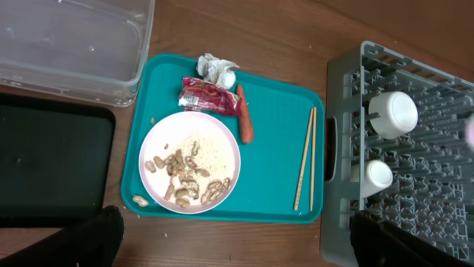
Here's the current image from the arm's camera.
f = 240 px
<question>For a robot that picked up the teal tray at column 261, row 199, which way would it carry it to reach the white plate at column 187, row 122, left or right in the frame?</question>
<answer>left</answer>
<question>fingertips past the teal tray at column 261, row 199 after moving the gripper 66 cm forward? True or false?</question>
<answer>true</answer>
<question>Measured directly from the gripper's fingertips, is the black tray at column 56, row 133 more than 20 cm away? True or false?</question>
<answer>true</answer>
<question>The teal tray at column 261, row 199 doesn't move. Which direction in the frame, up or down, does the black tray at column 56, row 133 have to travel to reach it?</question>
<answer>down</answer>
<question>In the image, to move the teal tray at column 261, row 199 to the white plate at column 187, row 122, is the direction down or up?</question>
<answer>up</answer>
